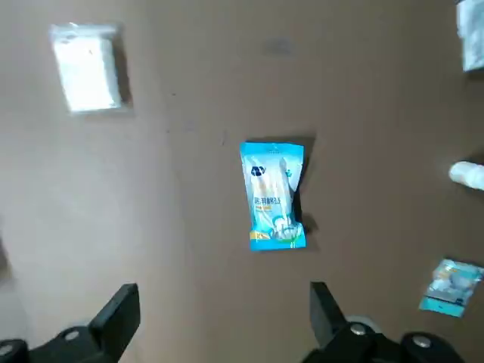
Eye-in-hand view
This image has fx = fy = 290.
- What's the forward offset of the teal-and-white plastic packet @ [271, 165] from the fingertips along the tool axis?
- 11.4 inches
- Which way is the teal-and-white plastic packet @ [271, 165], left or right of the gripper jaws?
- right
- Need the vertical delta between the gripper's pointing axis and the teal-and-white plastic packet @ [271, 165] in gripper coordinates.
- 1.8 inches up
